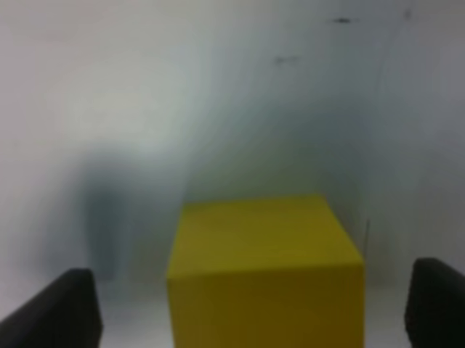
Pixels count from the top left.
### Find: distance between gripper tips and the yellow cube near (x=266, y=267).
roughly 4 cm

